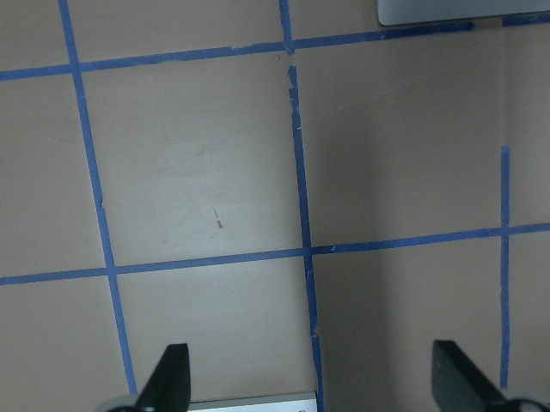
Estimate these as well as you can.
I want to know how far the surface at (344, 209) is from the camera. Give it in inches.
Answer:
18.8
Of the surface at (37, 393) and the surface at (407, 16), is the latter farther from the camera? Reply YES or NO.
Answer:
NO
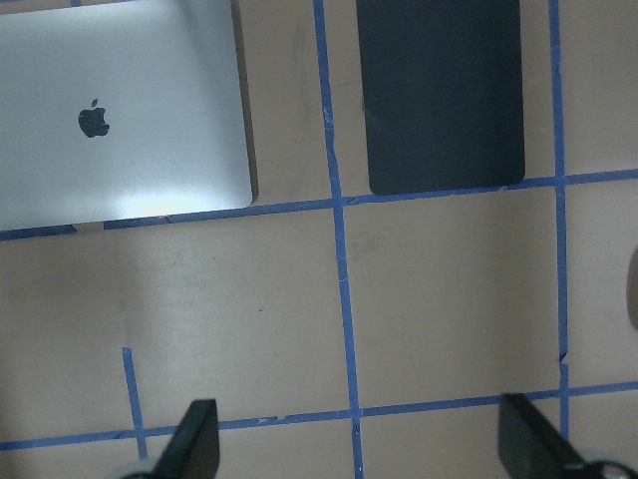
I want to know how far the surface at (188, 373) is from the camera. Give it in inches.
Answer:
20.6
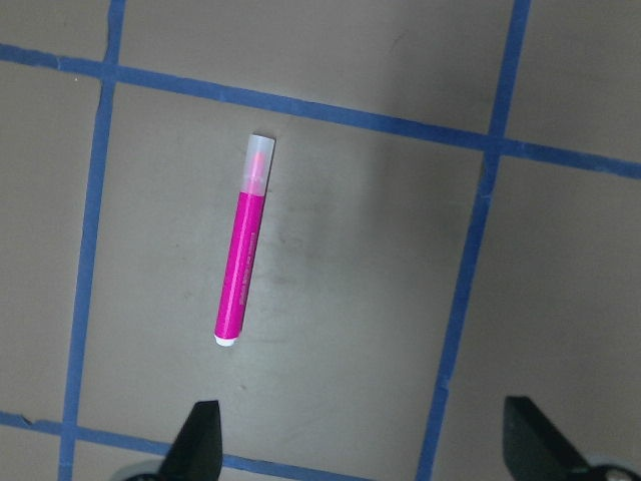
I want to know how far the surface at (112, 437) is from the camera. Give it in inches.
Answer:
12.5
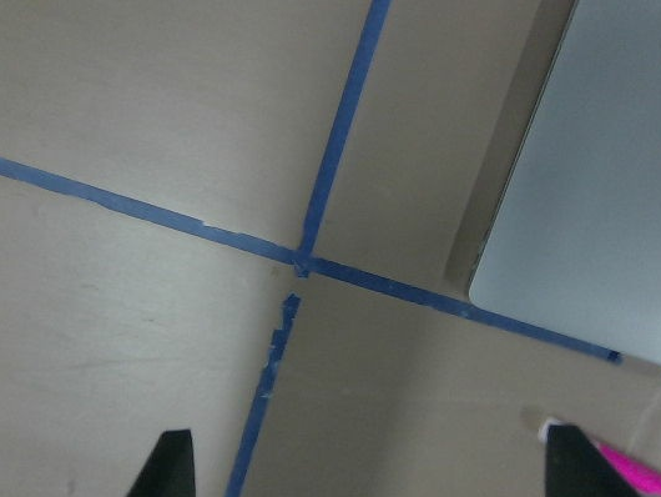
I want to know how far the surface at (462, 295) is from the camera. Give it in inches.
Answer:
14.0
